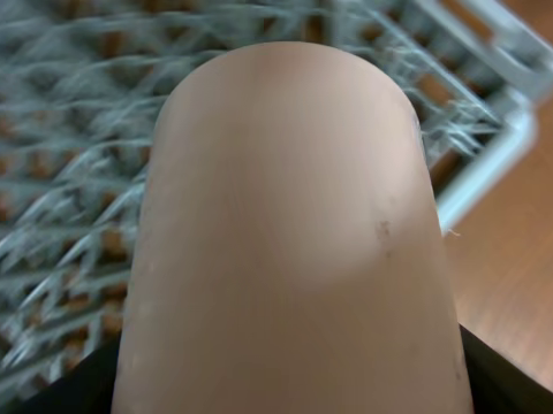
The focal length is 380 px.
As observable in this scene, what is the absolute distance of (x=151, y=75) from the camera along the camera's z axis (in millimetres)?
337

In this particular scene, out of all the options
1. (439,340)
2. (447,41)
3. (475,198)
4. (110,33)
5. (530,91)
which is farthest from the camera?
(110,33)

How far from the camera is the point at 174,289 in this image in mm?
65

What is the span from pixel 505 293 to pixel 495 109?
15.8cm

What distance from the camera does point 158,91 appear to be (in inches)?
13.37

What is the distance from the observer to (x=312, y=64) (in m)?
0.077

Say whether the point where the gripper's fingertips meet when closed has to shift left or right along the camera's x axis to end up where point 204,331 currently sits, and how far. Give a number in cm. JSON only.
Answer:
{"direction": "left", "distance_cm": 1.6}

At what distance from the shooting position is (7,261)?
0.355m

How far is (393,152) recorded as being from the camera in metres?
0.076

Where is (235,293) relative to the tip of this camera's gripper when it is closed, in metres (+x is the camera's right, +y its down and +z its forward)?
(-0.012, -0.021, -0.035)

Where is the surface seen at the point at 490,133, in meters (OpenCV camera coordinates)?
(0.174, -0.060, 0.293)

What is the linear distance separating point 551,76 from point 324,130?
240mm

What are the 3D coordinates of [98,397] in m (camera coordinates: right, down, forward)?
(-0.037, 0.040, 0.080)

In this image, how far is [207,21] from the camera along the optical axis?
32.6 centimetres

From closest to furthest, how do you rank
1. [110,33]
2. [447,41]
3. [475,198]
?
[447,41] → [475,198] → [110,33]

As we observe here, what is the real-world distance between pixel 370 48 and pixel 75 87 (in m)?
0.263

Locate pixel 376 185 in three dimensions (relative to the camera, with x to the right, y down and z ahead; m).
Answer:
(0.019, -0.004, 0.070)

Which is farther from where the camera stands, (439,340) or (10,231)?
(10,231)

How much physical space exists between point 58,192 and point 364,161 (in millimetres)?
350

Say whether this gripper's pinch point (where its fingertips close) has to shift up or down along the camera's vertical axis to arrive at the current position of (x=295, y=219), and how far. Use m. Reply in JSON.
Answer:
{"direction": "up", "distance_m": 0.032}

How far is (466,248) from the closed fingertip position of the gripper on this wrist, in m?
0.275

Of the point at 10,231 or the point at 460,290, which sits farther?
the point at 10,231

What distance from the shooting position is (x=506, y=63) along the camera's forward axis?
24.2cm

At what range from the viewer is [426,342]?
62mm

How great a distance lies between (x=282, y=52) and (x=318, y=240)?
4.2cm

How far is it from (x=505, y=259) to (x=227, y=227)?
0.327m

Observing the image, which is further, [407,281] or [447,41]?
[447,41]
